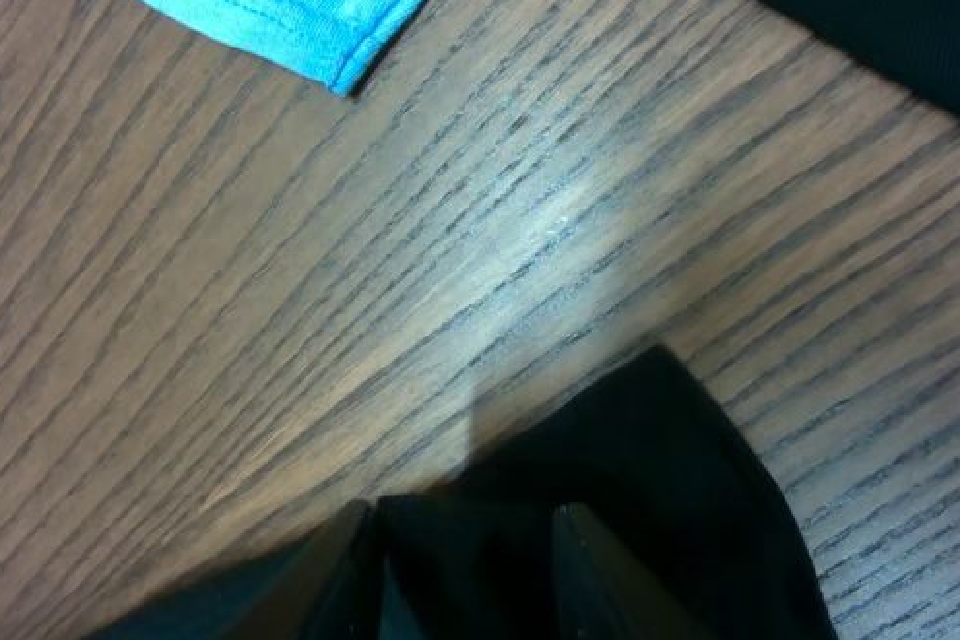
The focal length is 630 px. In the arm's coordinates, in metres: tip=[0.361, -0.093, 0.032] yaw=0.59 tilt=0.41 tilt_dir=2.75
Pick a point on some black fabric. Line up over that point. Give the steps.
Black fabric: pixel (639, 452)
Going straight down, the gripper lands at: (507, 453)
Error right in the picture ≈ 0.027 m
Error up in the picture ≈ 0.002 m
Picture right, in the arm's axes = (cos(yaw), sin(yaw)) = (cos(0.59), sin(0.59)) = (0.831, 0.556)
Picture up, in the arm's axes = (-sin(yaw), cos(yaw)) = (-0.556, 0.831)
Move = error right × picture right + error up × picture up = 0.027 × (0.831, 0.556) + 0.002 × (-0.556, 0.831) = (0.021, 0.017) m
Target = tip + move = (0.361, -0.093) + (0.021, 0.017) = (0.382, -0.076) m
Length of the move = √(0.021² + 0.017²) = 0.027 m
Lined up to begin with (within 0.02 m)? 0.027 ≥ 0.02, so no
